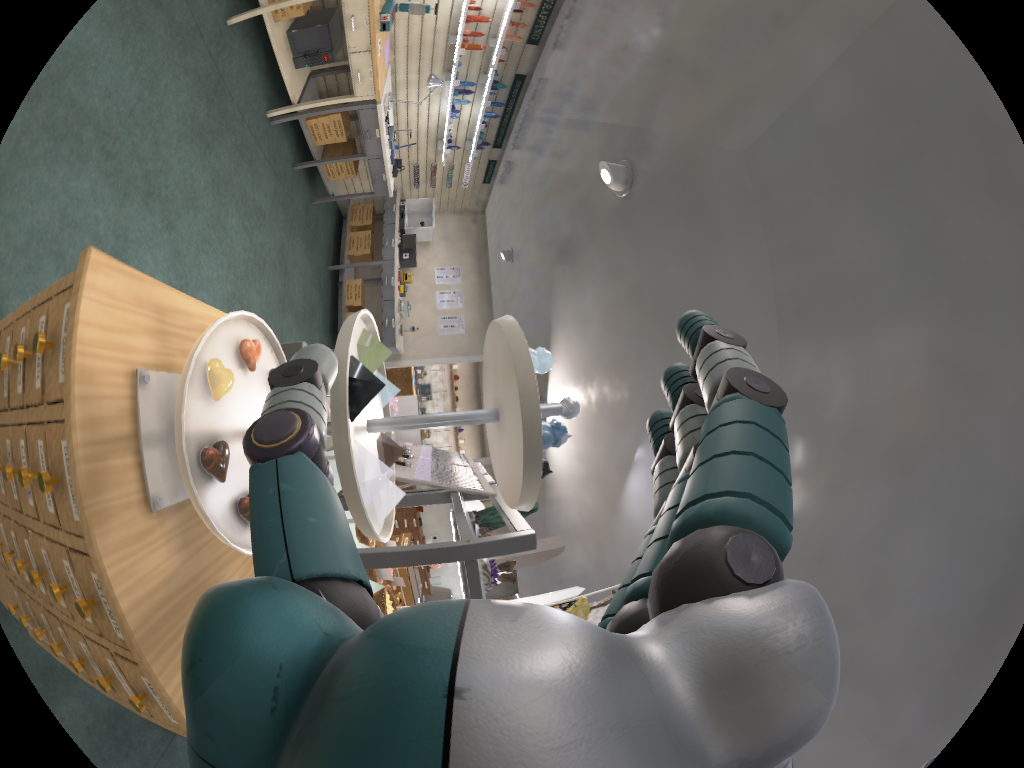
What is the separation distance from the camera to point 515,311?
3.39m

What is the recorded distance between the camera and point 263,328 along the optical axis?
349 millimetres

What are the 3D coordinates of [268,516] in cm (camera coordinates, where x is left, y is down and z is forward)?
(7.6, 4.1, 8.2)

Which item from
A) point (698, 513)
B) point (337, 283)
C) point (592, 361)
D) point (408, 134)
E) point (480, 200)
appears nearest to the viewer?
point (698, 513)

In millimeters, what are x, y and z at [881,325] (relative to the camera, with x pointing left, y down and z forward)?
(-789, -125, 409)

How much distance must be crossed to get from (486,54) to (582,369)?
8.681 feet

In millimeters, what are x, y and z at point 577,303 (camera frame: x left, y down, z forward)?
(-391, -481, 1972)

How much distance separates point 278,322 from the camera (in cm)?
220.8

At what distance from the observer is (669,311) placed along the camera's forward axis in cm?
117.6

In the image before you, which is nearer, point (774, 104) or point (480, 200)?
point (774, 104)

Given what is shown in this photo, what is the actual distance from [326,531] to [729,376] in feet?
0.48

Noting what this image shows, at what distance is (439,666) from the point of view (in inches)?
1.08

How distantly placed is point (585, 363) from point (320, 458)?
6.209ft

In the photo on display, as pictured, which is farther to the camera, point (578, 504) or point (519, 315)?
point (519, 315)

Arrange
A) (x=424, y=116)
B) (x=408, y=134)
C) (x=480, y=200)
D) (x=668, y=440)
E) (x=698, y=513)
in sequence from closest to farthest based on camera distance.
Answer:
(x=698, y=513) → (x=668, y=440) → (x=424, y=116) → (x=408, y=134) → (x=480, y=200)

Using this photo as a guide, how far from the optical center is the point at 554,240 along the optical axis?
7.247 feet

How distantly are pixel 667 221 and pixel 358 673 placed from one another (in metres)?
1.39

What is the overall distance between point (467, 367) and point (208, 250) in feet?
23.76

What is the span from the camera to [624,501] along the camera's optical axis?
1.59m

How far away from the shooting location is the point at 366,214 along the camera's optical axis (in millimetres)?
3728

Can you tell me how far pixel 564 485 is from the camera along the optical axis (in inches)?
94.73

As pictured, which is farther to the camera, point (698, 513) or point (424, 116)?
point (424, 116)

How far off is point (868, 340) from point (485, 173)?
4.17 meters
